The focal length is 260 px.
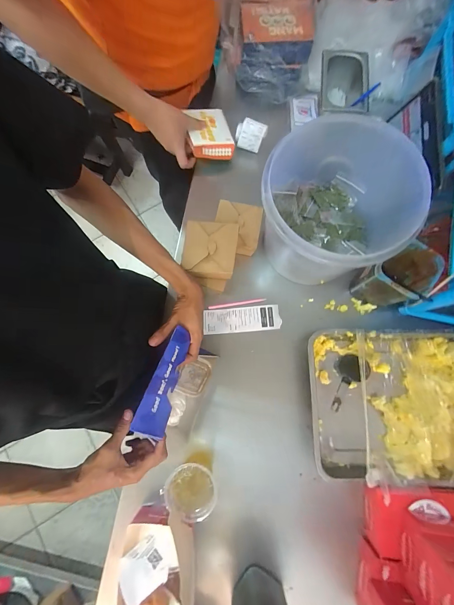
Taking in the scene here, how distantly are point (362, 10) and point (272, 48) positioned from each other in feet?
1.144

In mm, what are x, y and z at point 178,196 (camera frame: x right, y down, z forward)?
(-186, -405, 1002)

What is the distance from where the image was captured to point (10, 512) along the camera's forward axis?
4.114ft

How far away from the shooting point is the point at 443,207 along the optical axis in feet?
1.972

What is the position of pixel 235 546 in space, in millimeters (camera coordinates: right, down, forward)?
(17, 499, 537)

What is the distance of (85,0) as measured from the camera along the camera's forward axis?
46.5cm

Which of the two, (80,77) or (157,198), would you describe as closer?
(80,77)

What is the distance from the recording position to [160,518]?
19.26 inches

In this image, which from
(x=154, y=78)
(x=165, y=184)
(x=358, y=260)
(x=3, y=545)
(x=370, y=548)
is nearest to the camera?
(x=358, y=260)

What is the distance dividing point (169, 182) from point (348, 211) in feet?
2.127

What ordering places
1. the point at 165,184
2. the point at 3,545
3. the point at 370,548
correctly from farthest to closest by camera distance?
1. the point at 3,545
2. the point at 165,184
3. the point at 370,548

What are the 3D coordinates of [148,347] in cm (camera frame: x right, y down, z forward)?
(-13.7, 7.8, 45.6)

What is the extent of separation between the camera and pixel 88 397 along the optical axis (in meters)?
0.401

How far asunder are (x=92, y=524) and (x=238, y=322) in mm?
1386

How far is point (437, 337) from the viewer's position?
21.93 inches

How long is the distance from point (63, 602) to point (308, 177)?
166.2 centimetres

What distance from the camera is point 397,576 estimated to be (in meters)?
0.456

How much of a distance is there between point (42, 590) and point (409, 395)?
1.517m

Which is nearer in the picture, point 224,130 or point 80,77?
point 80,77

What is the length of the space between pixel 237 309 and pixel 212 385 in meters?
0.181

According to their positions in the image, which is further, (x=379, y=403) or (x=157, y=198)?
(x=157, y=198)

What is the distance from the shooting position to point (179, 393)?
53.6 centimetres

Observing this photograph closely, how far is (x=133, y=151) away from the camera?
1.519 metres
